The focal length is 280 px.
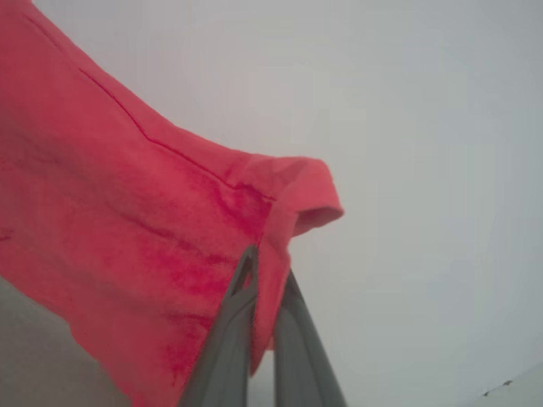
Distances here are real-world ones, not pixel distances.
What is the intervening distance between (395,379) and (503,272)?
225 millimetres

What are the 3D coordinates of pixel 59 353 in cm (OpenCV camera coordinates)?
(-23.2, 16.4, 28.7)

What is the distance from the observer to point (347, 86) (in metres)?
0.400

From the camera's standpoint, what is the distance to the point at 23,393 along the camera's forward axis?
0.790 feet

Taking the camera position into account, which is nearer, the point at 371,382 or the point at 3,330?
the point at 3,330

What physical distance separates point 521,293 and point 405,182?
244mm

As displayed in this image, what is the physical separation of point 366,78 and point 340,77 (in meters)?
0.036

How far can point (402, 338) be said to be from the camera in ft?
1.232

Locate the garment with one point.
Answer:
(93, 187)

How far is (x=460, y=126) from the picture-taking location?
39.9cm

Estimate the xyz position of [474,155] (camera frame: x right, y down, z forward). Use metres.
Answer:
(0.288, -0.068, 0.406)

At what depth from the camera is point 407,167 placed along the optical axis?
1.363 ft

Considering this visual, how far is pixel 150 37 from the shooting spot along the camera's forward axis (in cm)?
41.3

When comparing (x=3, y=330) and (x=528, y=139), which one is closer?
(x=3, y=330)

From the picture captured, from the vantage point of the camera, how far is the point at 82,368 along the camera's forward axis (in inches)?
11.39

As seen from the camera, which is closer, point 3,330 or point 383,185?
point 3,330

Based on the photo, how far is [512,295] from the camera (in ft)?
1.396

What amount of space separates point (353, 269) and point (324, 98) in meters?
0.243
